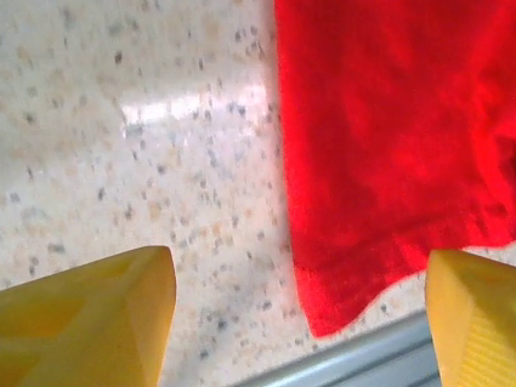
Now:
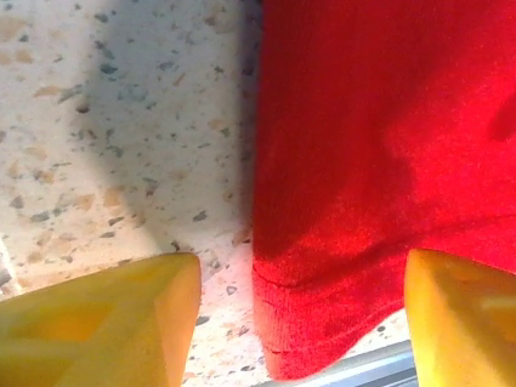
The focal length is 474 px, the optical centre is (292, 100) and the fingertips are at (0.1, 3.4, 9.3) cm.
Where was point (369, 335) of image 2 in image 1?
[372, 306]
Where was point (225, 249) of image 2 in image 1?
[276, 253]
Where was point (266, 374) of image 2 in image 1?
[311, 339]
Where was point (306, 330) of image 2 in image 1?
[329, 297]
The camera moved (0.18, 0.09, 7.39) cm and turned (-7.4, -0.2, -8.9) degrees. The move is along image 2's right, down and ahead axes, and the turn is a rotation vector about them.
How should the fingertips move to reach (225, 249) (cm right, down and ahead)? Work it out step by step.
Match in image 1: (276, 253)
Lens distortion: small
Corrected for the turn = (276, 253) rotated by (7.4, 0.2, 8.9) degrees = (260, 184)
Shift in y = 184 − 249 = -65 px
Pixels from centre = 184 − 100 = 84 px
Depth = (focal length × move down − pixels from centre × move ahead) / shift = (474 × 0.09 − 84 × 7.39) / (-65) = (42.66 − 620.76) / (-65) = -578.1 / (-65) = 8.9 cm
Right of the camera = (x − centre x) × depth / focal length = (225 − 292) × 8.9 / 474 = -1.3 cm
Down from the camera = (y − centre y) × depth / focal length = (249 − 100) × 8.9 / 474 = 2.8 cm
From the fingertips = (right, down, depth) − fingertips = (-1.3, 2.8, 8.9) − (0.1, 3.4, 9.3) = (-1.4, -0.6, -0.4) cm
Would the fingertips close on that exact spot? yes
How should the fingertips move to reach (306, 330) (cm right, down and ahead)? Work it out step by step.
Match in image 1: (329, 297)
Lens distortion: small
Corrected for the turn = (329, 297) rotated by (7.4, 0.2, 8.9) degrees = (304, 232)
Shift in y = 232 − 330 = -98 px
Pixels from centre = 232 − 100 = 132 px
Depth = (focal length × move down − pixels from centre × move ahead) / shift = (474 × 0.09 − 132 × 7.39) / (-98) = (42.66 − 975.48) / (-98) = -932.82 / (-98) = 9.5 cm
Right of the camera = (x − centre x) × depth / focal length = (306 − 292) × 9.5 / 474 = 0.3 cm
Down from the camera = (y − centre y) × depth / focal length = (330 − 100) × 9.5 / 474 = 4.6 cm
From the fingertips = (right, down, depth) − fingertips = (0.3, 4.6, 9.5) − (0.1, 3.4, 9.3) = (0.2, 1.2, 0.2) cm
Would the fingertips close on that exact spot? maybe
